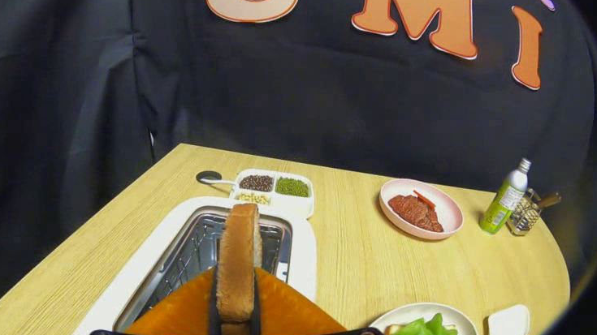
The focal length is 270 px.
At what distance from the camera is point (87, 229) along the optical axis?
0.306 meters

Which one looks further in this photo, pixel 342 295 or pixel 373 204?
pixel 373 204

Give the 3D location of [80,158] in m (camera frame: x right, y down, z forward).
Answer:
(-0.617, -0.028, 0.575)

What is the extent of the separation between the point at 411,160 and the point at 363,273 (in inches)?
19.42

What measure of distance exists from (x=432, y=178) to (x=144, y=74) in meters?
0.986

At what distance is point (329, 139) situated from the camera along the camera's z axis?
0.765 m

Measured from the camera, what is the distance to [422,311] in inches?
10.98

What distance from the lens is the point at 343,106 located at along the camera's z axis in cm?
71.0

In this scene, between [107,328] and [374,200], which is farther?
[374,200]

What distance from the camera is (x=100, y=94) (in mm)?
581

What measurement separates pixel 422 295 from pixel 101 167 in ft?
2.939

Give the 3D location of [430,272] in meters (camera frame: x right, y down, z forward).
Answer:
(0.234, 0.196, 0.374)

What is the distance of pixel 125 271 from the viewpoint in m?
0.126

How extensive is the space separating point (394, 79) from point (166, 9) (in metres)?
0.729

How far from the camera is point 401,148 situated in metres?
0.732

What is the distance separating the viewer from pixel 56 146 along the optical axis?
0.493 m

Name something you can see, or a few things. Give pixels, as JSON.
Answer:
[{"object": "toast", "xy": [238, 261]}, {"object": "toaster", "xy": [204, 251]}]

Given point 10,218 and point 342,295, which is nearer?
point 342,295
